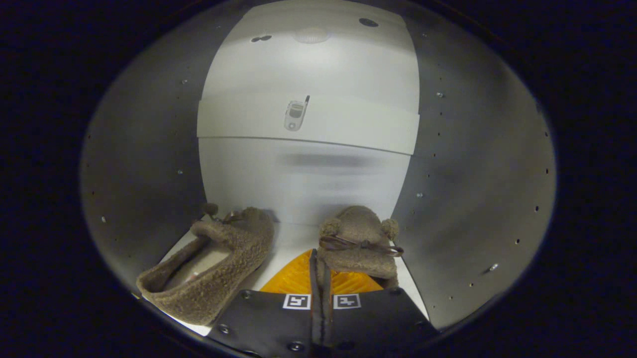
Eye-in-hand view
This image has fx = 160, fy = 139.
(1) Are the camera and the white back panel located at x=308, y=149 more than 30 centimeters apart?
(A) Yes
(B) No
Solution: B
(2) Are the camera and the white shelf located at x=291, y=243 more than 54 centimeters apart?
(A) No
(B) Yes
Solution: A
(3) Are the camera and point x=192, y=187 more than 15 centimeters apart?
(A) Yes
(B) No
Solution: A
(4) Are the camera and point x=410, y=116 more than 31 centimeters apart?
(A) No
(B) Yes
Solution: A
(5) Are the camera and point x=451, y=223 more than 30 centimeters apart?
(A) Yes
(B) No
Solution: B
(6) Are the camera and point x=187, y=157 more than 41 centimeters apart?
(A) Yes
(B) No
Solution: B
